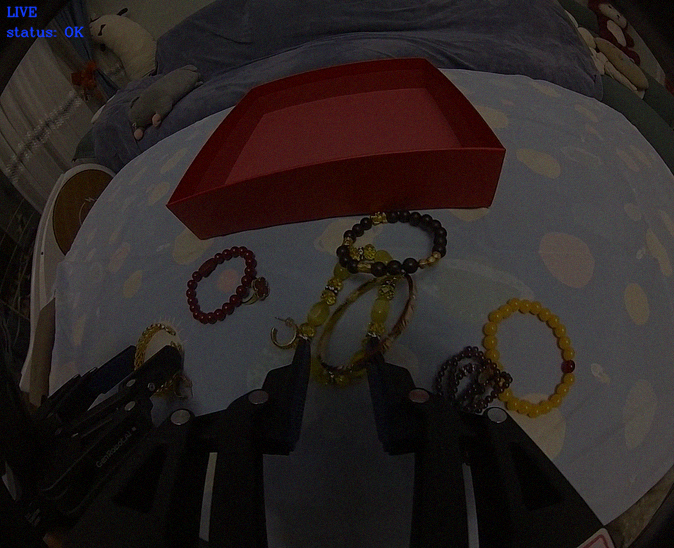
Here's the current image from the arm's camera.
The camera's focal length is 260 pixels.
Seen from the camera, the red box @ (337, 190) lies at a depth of 156 mm.
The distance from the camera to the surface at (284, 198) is 164 mm.
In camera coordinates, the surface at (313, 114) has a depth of 275 mm.
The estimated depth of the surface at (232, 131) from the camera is 247 mm.
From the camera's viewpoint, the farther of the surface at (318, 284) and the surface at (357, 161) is the surface at (318, 284).
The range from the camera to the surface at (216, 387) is 141 mm.
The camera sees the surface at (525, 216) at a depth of 146 mm.
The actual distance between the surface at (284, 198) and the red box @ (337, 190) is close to 36 mm.
